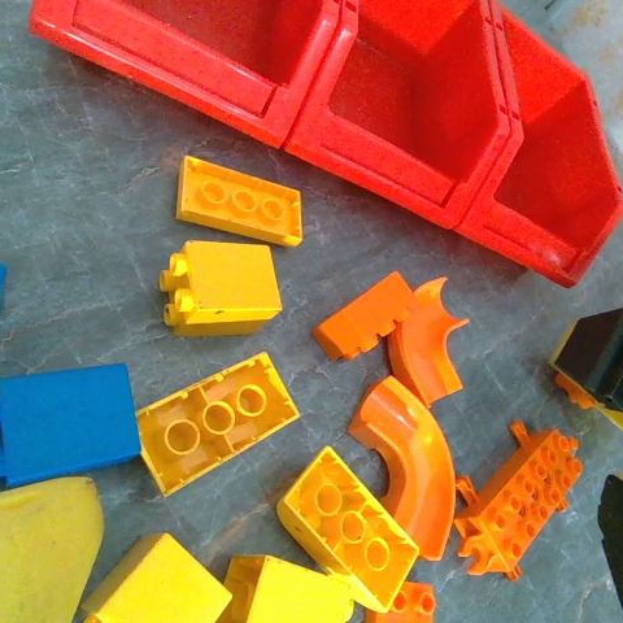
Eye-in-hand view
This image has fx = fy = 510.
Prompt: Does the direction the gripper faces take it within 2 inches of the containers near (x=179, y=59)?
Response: No

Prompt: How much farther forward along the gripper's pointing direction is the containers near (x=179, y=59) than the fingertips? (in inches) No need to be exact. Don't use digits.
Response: Eight inches

